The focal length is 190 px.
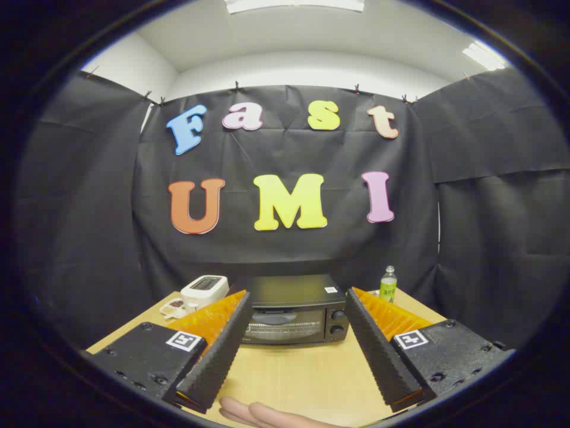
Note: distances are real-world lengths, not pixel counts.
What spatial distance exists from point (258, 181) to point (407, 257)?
92.3 centimetres

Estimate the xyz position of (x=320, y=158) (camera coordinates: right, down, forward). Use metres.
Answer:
(0.184, -0.335, 0.954)

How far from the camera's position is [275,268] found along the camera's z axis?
0.856 meters

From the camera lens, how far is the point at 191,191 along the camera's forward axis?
35.40 inches

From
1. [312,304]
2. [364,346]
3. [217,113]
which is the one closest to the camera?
[364,346]

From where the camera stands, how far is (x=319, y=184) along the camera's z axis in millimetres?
931

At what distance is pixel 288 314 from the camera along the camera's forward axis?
0.401 metres

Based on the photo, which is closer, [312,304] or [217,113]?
[312,304]

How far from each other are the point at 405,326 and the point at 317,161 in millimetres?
966

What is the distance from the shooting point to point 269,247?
34.46 inches

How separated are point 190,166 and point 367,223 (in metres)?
0.983

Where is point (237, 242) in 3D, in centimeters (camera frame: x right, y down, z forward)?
(-22.6, 15.1, 87.3)

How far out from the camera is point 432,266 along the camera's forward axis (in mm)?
852

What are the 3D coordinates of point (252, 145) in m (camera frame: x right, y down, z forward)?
(-0.175, -0.408, 0.937)

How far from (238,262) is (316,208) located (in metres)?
0.469

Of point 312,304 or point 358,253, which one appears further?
point 358,253

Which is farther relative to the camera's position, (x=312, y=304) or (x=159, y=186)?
(x=159, y=186)

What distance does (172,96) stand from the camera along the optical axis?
0.982 m

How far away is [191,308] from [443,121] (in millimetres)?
1667

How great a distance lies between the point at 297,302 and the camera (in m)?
0.433

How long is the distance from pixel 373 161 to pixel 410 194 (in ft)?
0.996

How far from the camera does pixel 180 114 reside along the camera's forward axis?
93.8 cm

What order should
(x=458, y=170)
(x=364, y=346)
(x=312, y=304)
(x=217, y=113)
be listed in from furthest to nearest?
(x=217, y=113), (x=458, y=170), (x=312, y=304), (x=364, y=346)
